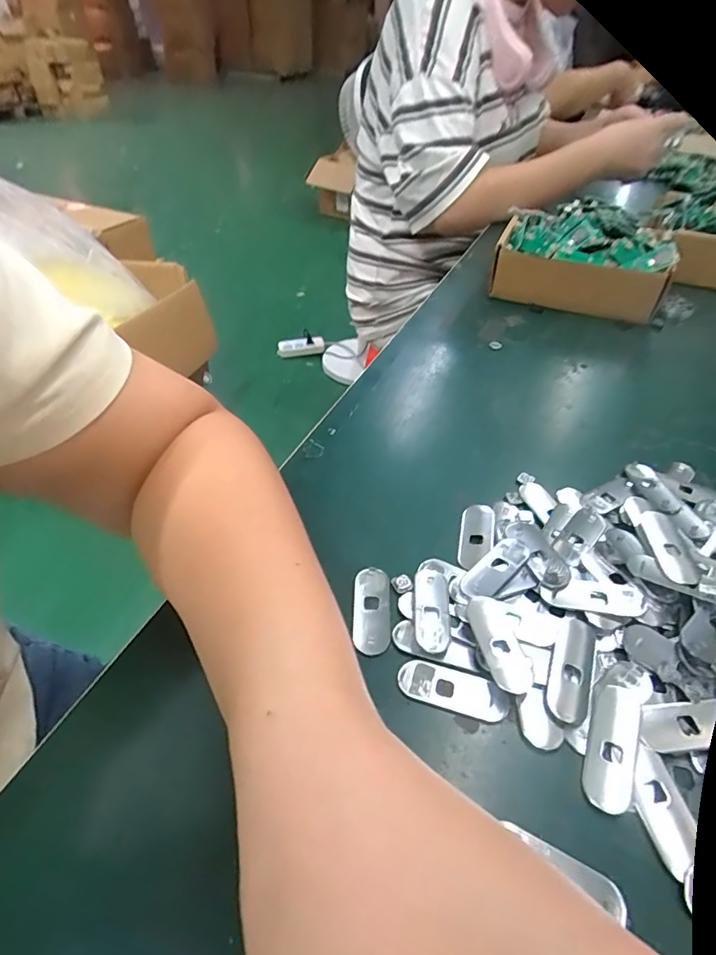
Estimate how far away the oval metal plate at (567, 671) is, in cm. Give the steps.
Opposite edges: (577, 618), (563, 724)
Physical span ≈ 5.0 cm
Span in the image = √((577 - 563)² + (724 - 618)²) = 107 px
Focal length ≈ 490 px
Depth = focal length · physical span / span in the image = 490 · 5.0 / 107 = 22.9 cm
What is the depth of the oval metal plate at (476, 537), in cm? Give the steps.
Opposite edges: (476, 504), (471, 568)
Physical span ≈ 3.8 cm
Span in the image = √((476 - 471)² + (568 - 504)²) = 64 px
Depth = focal length · physical span / span in the image = 490 · 3.8 / 64 = 29.1 cm
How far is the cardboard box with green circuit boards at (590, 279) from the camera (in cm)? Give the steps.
Opposite edges: (495, 253), (661, 301)
Physical span ≈ 19.1 cm
Span in the image = √((661 - 495)² + (301 - 253)²) = 173 px
Depth = focal length · physical span / span in the image = 490 · 19.1 / 173 = 54.1 cm
